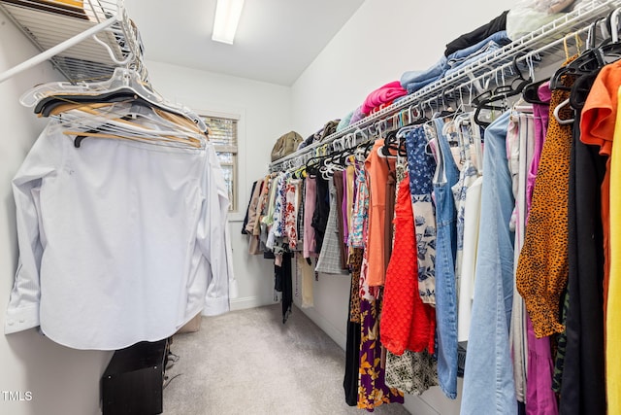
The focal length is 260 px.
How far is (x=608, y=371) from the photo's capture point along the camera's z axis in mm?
431

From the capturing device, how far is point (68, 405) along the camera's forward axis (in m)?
1.11

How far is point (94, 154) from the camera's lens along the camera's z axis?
889mm

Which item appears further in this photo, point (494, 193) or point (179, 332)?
point (179, 332)

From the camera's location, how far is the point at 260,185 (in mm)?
2963

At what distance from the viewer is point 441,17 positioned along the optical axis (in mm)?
1428

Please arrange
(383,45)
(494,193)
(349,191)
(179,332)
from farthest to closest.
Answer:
(179,332) > (383,45) > (349,191) > (494,193)

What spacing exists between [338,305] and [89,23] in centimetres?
235

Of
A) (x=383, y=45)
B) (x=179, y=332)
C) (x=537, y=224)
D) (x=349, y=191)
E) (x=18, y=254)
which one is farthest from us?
(x=179, y=332)

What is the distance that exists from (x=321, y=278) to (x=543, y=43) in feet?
7.47

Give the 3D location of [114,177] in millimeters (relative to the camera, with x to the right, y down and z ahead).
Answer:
(-693, -106, 918)

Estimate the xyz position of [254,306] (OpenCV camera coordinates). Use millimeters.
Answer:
(-707, 1254, 3297)

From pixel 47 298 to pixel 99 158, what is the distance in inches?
18.6

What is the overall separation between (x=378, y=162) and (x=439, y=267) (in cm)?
50

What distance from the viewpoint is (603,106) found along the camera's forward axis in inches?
17.5

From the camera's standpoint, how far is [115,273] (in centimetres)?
91

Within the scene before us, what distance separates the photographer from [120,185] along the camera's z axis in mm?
922

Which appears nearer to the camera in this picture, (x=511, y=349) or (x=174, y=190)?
(x=511, y=349)

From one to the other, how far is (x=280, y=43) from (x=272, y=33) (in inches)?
6.3

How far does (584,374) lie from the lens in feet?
1.58

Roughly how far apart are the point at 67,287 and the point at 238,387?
4.54 feet

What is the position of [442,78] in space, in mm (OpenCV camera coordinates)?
(532, -518, 1045)

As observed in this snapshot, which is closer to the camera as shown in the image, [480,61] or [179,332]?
[480,61]
